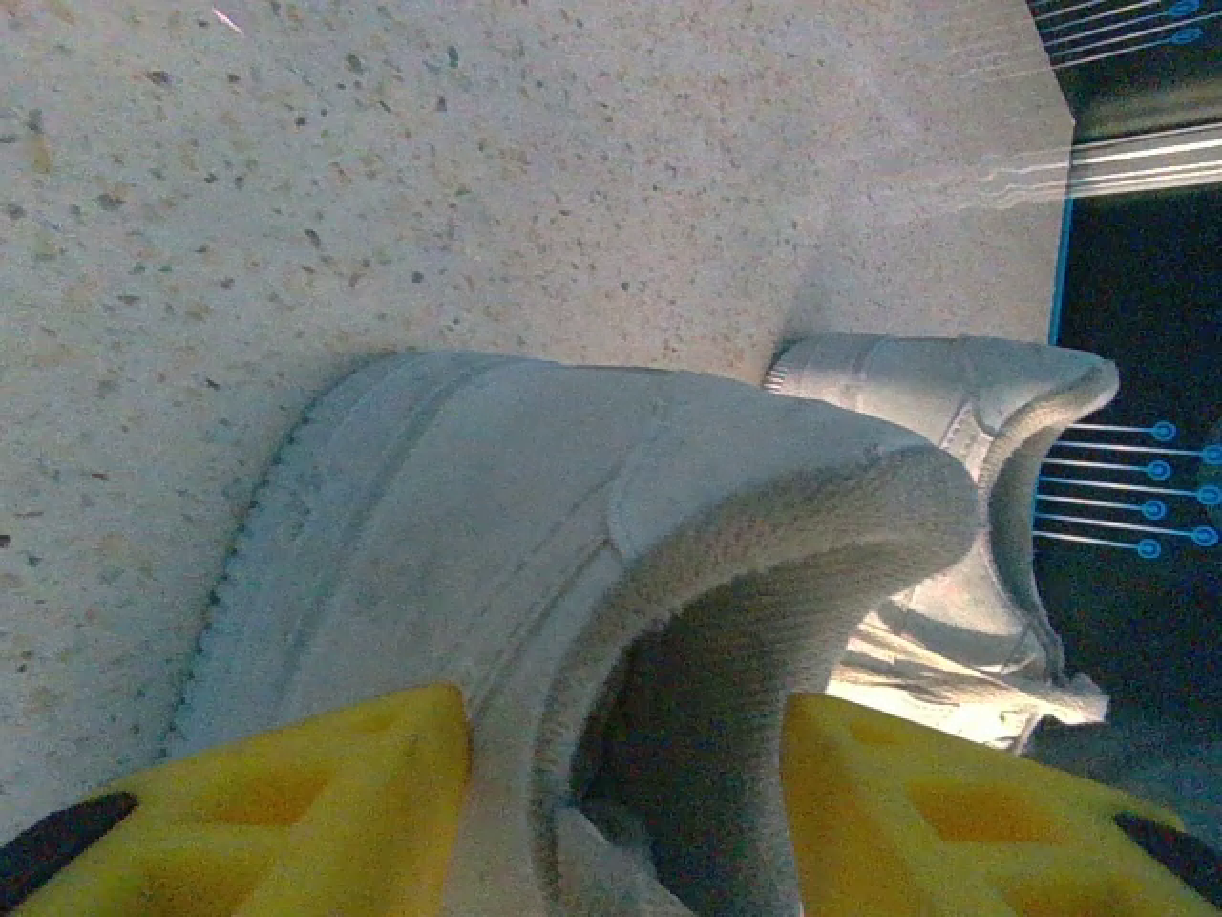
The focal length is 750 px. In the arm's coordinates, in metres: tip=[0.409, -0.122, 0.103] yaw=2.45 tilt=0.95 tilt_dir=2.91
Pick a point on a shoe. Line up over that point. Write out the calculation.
Shoe: at (625, 554)
Spot straight below the gripper: (272, 596)
Gap right in the image ≈ -0.006 m, after correcting for the viewing angle (in raw pixels, the point is right of the landing spot)
Gap up in the image ≈ 0.024 m
Image right, in the arm's axes = (cos(yaw), sin(yaw)) = (cos(2.45), sin(2.45)) = (-0.770, 0.638)
Image up, in the arm's axes = (-sin(yaw), cos(yaw)) = (-0.638, -0.770)
Move = gap right × image right + gap up × image up = -0.006 × (-0.770, 0.638) + 0.024 × (-0.638, -0.770) = (-0.011, -0.022) m
Goal = tip + move = (0.409, -0.122) + (-0.011, -0.022) = (0.398, -0.144) m
Length of the move = √((-0.011)² + (-0.022)²) = 0.025 m
Lined up to begin with (within 0.02 m)? 0.025 ≥ 0.02, so no
